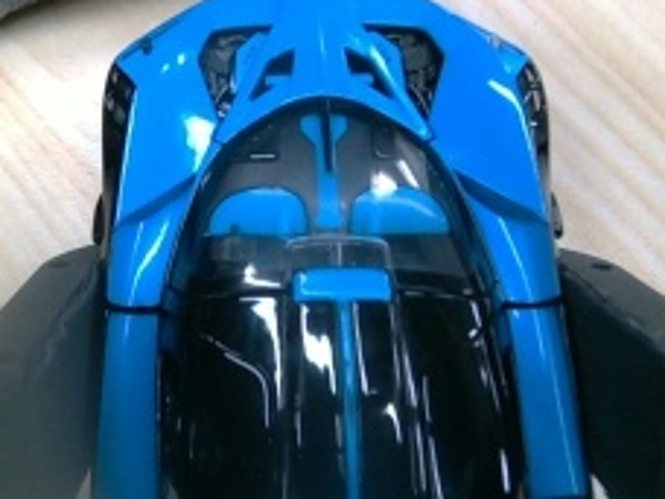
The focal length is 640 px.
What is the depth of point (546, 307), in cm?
7.5
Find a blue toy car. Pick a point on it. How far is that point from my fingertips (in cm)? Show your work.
Where the fingertips would meet: pixel (314, 284), depth ~ 11.2 cm
Blue toy car: pixel (339, 456), depth ~ 6.6 cm
Ahead = object depth - fingertip depth = 6.6 - 11.2 = -4.6 cm
Right of the fingertips ~ -0.1 cm
Down from the fingertips ~ 1.5 cm
Total distance = sqrt(ahead**2 + right**2 + down**2) = sqrt((-4.6)**2 + (-0.1)**2 + 1.5**2) = 4.8 cm
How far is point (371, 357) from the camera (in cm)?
6.8
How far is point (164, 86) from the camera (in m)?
0.09
